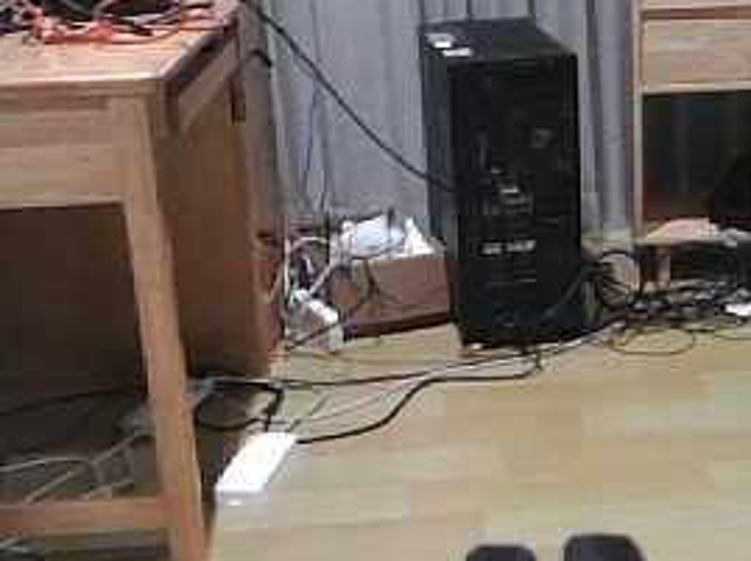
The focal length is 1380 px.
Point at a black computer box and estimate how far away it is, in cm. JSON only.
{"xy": [503, 85], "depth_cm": 260.7}
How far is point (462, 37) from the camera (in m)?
2.85
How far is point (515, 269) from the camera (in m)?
2.75
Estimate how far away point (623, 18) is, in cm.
316.8
